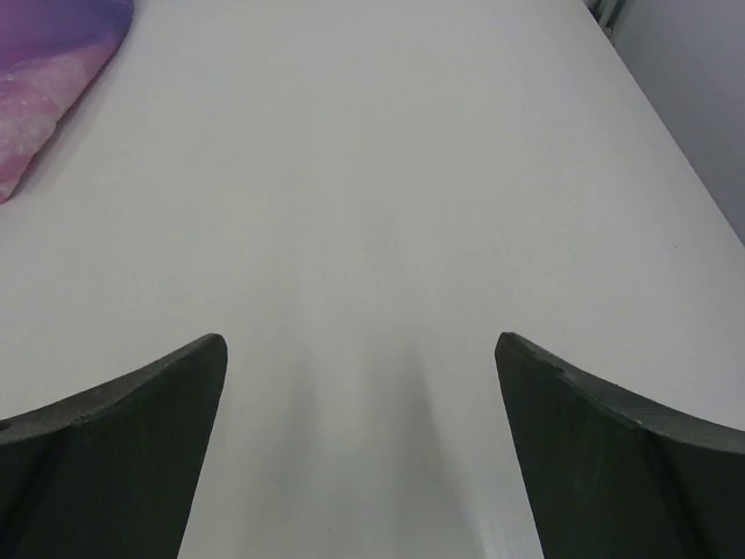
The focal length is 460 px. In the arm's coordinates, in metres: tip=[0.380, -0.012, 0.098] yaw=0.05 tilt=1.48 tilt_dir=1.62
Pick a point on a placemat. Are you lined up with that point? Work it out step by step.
Placemat: at (52, 70)
Spot straight below the gripper: (360, 427)
Error right in the picture ≈ -0.222 m
Error up in the picture ≈ 0.242 m
Picture right, in the arm's axes = (cos(yaw), sin(yaw)) = (cos(0.05), sin(0.05)) = (0.999, 0.050)
Picture up, in the arm's axes = (-sin(yaw), cos(yaw)) = (-0.050, 0.999)
Move = error right · picture right + error up · picture up = -0.222 · (0.999, 0.050) + 0.242 · (-0.050, 0.999) = (-0.234, 0.231) m
Target = tip + move = (0.380, -0.012) + (-0.234, 0.231) = (0.146, 0.219) m
Length of the move = √((-0.234)² + 0.231²) = 0.329 m
Lined up (within 0.02 m)? 0.329 ≥ 0.02, so no
